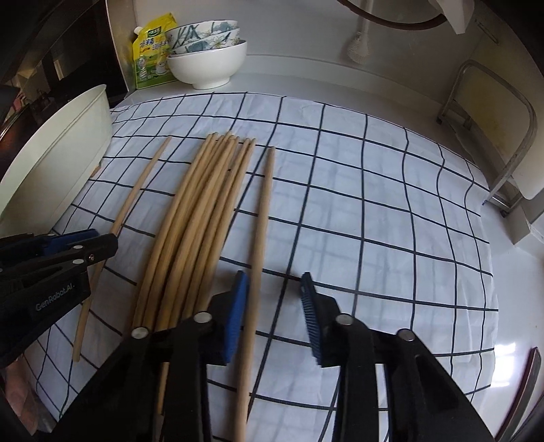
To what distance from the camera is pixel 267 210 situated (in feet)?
0.495

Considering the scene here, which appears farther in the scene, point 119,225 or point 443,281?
point 119,225

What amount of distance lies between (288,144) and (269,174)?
47 millimetres

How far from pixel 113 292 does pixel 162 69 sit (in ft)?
1.447

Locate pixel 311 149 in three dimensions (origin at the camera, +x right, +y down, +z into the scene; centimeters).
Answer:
(3.7, -7.9, 18.8)

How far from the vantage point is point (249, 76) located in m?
0.306

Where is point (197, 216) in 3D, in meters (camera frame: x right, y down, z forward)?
(-0.053, -0.011, 0.141)

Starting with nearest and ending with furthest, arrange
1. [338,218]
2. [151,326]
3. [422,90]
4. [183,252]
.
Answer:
1. [151,326]
2. [183,252]
3. [338,218]
4. [422,90]

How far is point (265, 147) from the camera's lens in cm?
18.8

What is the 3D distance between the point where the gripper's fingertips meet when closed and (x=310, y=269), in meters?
0.027

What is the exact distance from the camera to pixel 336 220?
149mm

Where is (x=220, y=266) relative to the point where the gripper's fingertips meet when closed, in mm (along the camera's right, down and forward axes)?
(-35, -14, 1)

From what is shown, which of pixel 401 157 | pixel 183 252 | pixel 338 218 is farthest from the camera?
pixel 401 157

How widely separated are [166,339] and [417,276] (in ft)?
0.528

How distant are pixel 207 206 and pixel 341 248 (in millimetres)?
100

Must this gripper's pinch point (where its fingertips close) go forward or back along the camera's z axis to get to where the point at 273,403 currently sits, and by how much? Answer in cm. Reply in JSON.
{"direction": "back", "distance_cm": 4.0}

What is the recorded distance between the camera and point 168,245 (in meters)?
0.129

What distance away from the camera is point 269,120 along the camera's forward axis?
0.203m

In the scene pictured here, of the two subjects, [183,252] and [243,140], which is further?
[243,140]

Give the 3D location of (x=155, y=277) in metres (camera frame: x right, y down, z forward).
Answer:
(-0.075, 0.029, 0.117)

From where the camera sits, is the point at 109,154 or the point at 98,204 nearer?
the point at 98,204

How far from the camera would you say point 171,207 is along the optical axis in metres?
0.144

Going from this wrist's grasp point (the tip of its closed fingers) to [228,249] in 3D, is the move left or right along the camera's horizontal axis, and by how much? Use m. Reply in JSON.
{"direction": "left", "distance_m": 0.030}

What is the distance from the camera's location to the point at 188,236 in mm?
132

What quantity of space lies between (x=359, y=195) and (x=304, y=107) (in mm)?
111

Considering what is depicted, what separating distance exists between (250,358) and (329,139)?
0.202 m

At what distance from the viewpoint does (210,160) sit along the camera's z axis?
0.173 m
